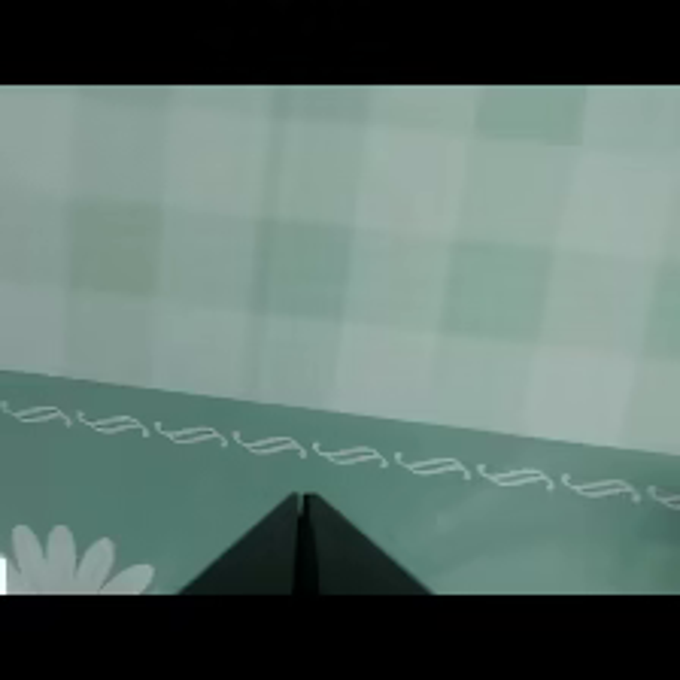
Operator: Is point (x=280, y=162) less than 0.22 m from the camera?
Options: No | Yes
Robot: No
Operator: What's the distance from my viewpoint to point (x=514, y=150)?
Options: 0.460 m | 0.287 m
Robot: 0.287 m
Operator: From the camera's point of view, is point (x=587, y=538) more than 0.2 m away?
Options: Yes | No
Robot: Yes
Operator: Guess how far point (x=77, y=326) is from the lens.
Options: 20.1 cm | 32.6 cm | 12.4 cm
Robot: 32.6 cm
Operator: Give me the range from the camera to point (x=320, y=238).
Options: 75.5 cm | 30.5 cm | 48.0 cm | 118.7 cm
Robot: 30.5 cm
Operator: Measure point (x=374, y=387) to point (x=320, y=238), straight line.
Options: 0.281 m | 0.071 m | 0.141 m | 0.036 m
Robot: 0.071 m
